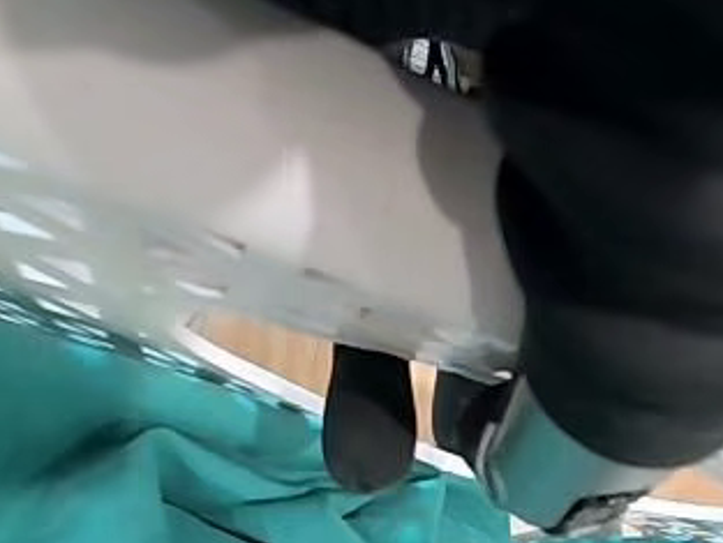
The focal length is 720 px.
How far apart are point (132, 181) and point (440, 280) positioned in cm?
3.1

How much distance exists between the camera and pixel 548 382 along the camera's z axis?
2.74 inches

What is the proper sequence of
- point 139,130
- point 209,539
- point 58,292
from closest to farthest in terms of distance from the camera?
point 139,130 → point 58,292 → point 209,539

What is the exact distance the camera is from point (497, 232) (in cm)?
7.6

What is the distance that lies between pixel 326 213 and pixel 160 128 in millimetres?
16

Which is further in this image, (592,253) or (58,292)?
(58,292)

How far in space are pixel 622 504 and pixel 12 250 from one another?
8.8 centimetres

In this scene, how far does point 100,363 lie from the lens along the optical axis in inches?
6.52

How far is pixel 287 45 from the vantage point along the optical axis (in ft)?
0.236

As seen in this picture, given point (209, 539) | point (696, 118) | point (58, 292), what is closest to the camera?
point (696, 118)

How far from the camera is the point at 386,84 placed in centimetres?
7.4

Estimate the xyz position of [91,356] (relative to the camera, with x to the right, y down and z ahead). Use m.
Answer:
(-0.059, 0.020, 0.166)

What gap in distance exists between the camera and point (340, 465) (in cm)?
11.0

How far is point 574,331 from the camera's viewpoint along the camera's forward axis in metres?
0.062

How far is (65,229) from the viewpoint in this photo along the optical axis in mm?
87

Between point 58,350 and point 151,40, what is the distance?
11.3 cm

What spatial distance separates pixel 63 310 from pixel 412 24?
0.078 meters

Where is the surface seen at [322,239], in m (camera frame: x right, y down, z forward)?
(-0.004, -0.003, 0.074)

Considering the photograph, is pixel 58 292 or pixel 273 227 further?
pixel 58 292

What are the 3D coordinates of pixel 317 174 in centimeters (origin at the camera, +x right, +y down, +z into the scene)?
(-0.4, -0.9, 7.3)

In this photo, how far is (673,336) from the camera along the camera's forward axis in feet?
0.186

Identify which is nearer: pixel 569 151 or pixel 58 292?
pixel 569 151

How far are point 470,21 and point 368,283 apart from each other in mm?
26
